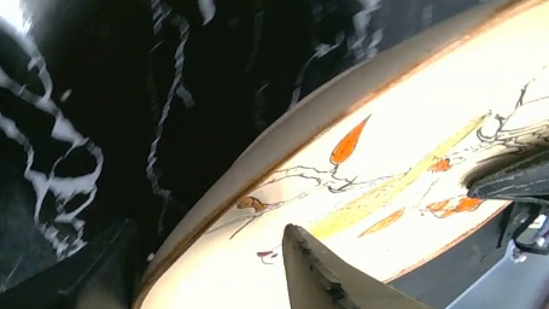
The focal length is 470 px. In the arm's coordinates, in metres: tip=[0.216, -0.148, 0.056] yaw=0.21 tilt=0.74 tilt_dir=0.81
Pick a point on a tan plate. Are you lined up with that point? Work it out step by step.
Tan plate: pixel (351, 194)
Spot straight below the gripper: (209, 233)
Error right in the image ~ 0.062 m
Error up in the image ~ -0.003 m
Image right, in the arm's axes = (cos(yaw), sin(yaw)) = (cos(0.21), sin(0.21)) = (0.978, 0.208)
Image up, in the arm's axes = (-sin(yaw), cos(yaw)) = (-0.208, 0.978)
Move = error right * image right + error up * image up = 0.062 * (0.978, 0.208) + (-0.003) * (-0.208, 0.978) = (0.061, 0.010) m
Target = tip + move = (0.216, -0.148) + (0.061, 0.010) = (0.277, -0.138) m
Distance to move = sqrt(0.061**2 + 0.010**2) = 0.062 m
Lined up (within 0.02 m)? 0.062 >= 0.02, so no
